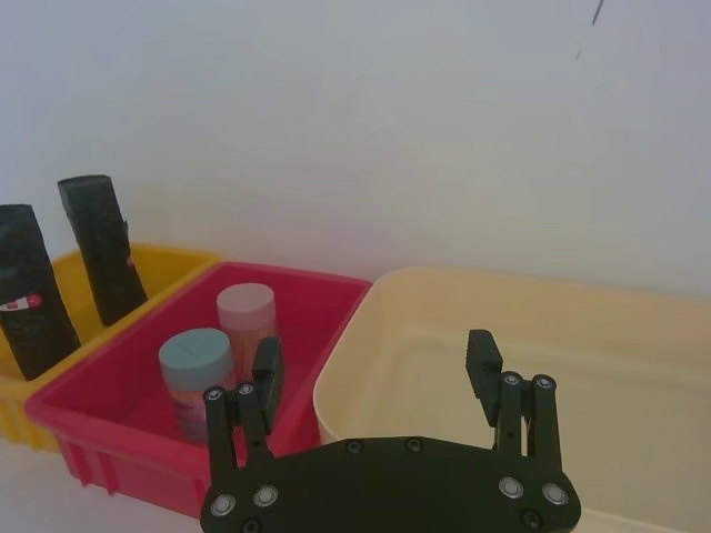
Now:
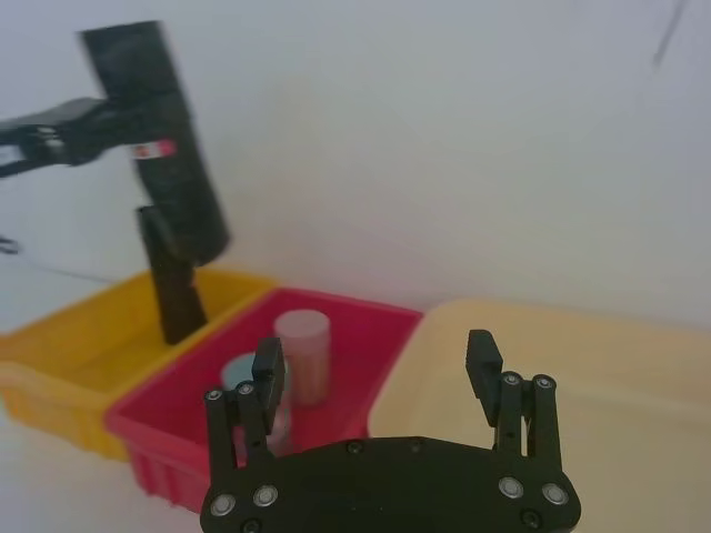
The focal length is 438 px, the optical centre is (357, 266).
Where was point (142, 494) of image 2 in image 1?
[78, 485]
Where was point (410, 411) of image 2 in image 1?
[359, 380]
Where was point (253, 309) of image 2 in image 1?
[194, 285]
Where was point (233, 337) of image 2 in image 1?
[173, 314]
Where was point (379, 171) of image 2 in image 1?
[321, 137]
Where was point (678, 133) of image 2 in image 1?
[612, 96]
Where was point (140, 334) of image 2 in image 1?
[73, 317]
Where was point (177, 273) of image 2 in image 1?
[108, 250]
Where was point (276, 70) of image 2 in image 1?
[206, 28]
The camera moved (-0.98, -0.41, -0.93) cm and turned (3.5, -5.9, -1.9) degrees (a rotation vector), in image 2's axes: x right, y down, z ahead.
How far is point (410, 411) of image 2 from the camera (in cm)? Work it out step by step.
In image 1: (359, 380)
Lens distortion: small
Corrected for the turn = (359, 380) rotated by (-3.5, 5.9, 1.9) degrees = (400, 411)
Parallax in x = 400 - 410 = -10 px
Pixels from centre = 400 - 357 = 43 px
Depth = (focal length * move right - pixels from centre * move ahead) / parallax = (438 * (-0.98) - 43 * (-0.93)) / (-10) = (-429.24 - (-39.99)) / (-10) = -389.25 / (-10) = 38.9 cm
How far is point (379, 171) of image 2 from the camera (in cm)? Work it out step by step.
In image 1: (321, 137)
Lens distortion: small
Corrected for the turn = (321, 137) rotated by (-3.5, 5.9, 1.9) degrees = (370, 166)
Parallax in x = 370 - 379 = -9 px, too small to triangulate
Estimated depth ≈ 46.8 cm
